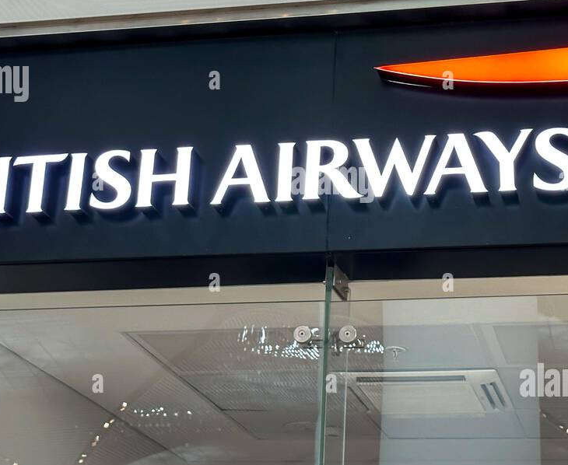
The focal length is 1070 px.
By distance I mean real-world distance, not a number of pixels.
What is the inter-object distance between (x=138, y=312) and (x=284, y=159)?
80 centimetres

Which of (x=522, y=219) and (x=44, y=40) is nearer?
(x=522, y=219)

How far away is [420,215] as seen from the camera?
3957mm

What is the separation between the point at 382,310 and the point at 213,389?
0.67 meters

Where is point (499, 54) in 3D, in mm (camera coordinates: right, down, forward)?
(839, -694, 4149)

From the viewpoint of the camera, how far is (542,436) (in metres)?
3.42

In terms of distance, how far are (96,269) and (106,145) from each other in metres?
0.51

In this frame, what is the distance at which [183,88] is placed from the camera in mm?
4430

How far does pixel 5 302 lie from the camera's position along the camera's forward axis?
449 cm

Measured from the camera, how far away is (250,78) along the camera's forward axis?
4.37 metres

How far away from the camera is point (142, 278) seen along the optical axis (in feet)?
14.1

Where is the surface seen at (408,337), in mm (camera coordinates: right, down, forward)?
(423, 357, 3626)

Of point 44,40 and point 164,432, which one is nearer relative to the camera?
point 164,432

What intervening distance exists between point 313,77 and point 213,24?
19.7 inches

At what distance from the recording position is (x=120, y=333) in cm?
404

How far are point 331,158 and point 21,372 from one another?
56.1 inches

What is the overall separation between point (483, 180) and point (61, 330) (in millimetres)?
1684

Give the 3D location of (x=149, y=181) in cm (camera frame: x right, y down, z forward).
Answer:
(-53, -20, 424)

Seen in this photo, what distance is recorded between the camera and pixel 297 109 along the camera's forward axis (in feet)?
13.9

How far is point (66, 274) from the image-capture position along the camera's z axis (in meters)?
4.32
